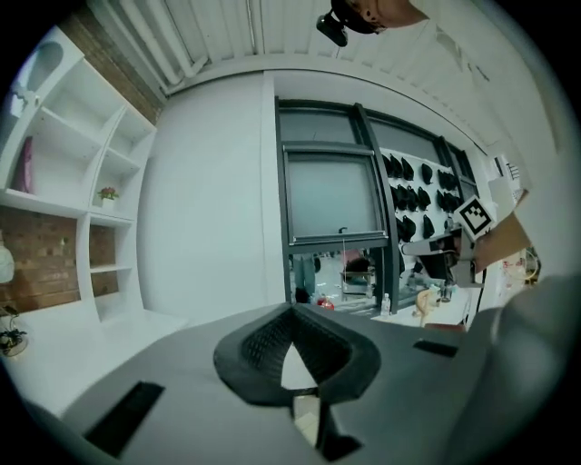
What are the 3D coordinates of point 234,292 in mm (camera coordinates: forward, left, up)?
(685, 291, -321)

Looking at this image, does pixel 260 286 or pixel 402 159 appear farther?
pixel 402 159

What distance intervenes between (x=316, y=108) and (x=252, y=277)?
1.787 m

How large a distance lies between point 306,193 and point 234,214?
617 mm

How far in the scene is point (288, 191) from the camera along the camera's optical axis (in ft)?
3.368

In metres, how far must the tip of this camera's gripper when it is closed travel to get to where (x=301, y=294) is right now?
1.261

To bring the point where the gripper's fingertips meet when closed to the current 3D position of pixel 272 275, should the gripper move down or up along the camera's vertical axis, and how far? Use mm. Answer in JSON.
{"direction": "down", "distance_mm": 164}

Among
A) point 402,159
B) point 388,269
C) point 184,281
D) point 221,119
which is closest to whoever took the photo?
point 184,281

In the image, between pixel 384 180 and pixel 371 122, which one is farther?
pixel 371 122

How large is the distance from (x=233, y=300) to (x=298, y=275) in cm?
58.0

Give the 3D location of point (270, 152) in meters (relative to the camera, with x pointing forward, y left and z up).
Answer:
(0.762, 0.110, 0.504)

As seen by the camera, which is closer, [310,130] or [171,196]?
[171,196]

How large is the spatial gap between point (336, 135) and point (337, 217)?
913mm

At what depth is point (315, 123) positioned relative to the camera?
1.219 meters

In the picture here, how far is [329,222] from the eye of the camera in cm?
107.1

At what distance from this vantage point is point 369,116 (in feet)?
3.941

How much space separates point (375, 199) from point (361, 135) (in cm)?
74.9

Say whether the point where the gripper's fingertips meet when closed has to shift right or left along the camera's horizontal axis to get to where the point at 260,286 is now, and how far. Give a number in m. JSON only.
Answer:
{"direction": "left", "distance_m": 0.151}

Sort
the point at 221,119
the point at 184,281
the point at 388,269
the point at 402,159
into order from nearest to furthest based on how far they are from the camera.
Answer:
the point at 184,281 < the point at 221,119 < the point at 388,269 < the point at 402,159

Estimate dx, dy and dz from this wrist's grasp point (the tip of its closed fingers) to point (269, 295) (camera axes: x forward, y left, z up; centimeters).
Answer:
(57.4, 10.8, -27.3)

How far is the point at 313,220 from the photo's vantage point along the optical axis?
1068mm

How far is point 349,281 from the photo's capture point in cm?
111.5

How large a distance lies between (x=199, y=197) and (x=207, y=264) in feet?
1.318

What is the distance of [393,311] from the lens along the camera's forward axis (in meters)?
0.915

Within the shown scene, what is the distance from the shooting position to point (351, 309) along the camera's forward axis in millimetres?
1082

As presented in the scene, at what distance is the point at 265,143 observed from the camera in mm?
771

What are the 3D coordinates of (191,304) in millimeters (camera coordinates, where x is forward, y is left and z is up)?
(670, 585, -428)
